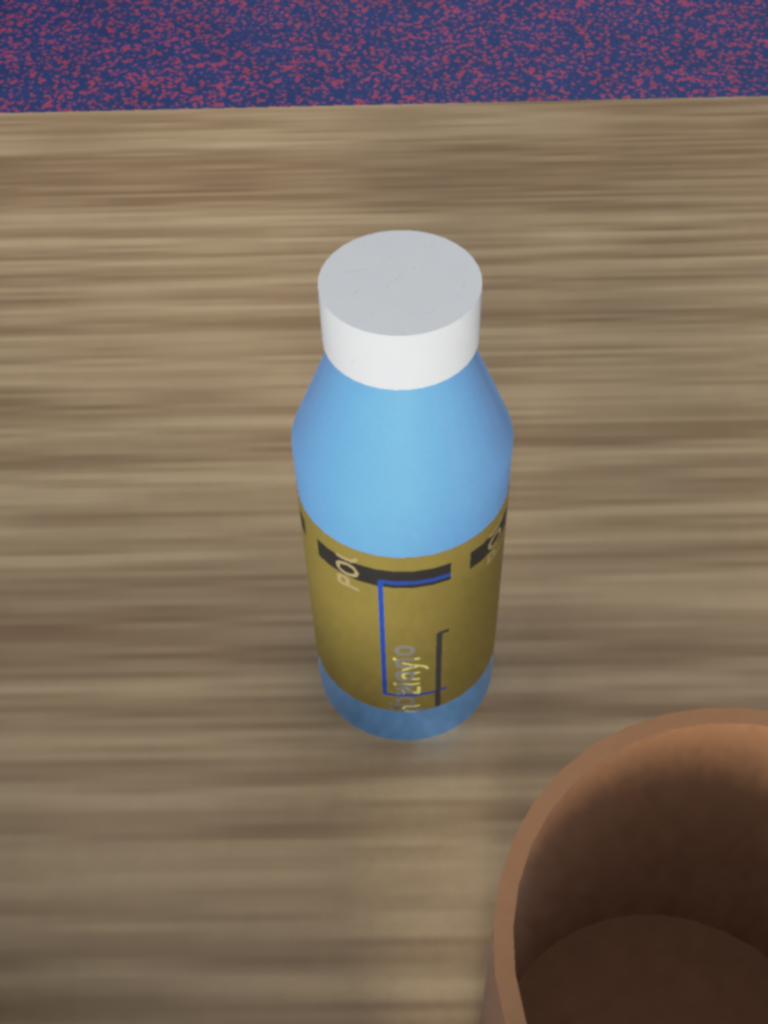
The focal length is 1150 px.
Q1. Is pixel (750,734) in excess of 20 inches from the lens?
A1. No.

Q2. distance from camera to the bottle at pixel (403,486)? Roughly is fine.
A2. The bottle at pixel (403,486) sits about 9 inches away.

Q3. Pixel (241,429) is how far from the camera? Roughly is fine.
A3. Close to 14 inches.

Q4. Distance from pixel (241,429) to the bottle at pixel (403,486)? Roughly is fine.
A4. Straight line: 6 inches.

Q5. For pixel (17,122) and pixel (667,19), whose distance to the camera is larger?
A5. Pixel (667,19) lies farther out.

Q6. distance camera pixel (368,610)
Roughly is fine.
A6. 10 inches, roughly.

